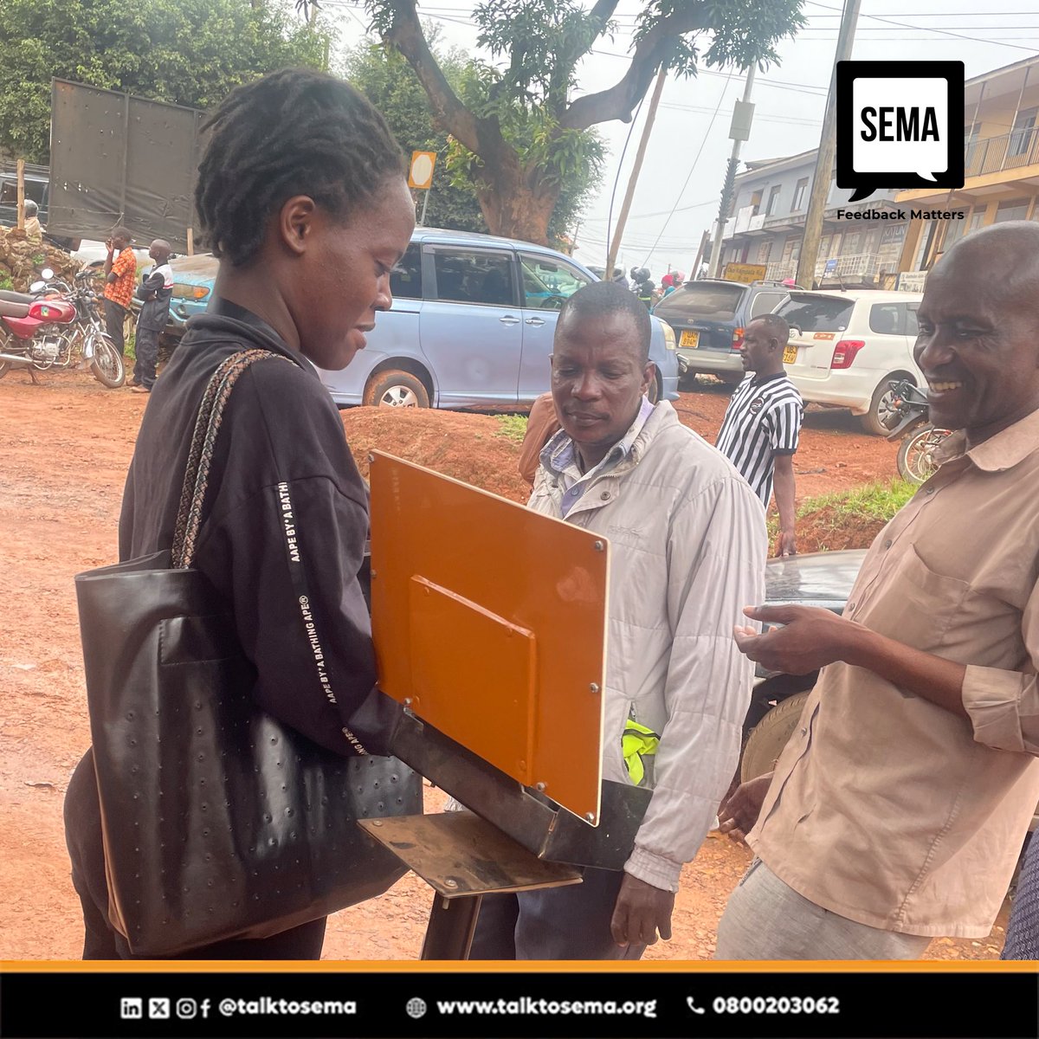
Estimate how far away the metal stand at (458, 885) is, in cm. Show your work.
Opposite edges: (361, 821), (581, 878)
Actual span ≈ 23.1 cm
Apparent span = sqrt((581 - 361)^2 + (878 - 821)^2) = 227 px
Focal length ≈ 1050 px
Distance = focal length * actual span / apparent span = 1050 * 23.1 / 227 = 106.9 cm
